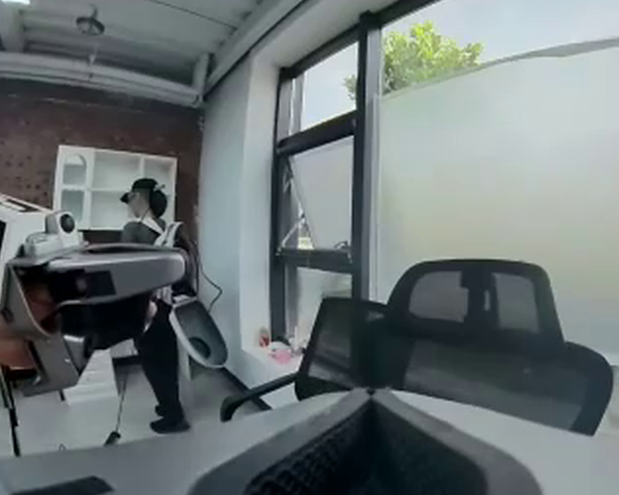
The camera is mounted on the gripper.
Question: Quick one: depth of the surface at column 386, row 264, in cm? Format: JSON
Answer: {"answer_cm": 157.0}

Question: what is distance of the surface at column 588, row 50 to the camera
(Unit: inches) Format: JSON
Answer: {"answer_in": 27.1}

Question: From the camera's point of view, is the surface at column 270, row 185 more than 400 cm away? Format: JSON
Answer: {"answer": false}

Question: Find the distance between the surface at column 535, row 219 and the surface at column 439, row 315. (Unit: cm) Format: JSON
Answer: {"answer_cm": 73.0}

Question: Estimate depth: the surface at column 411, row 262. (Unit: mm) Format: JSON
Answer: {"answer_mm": 1436}

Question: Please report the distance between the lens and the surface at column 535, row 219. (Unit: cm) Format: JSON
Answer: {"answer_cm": 93.4}

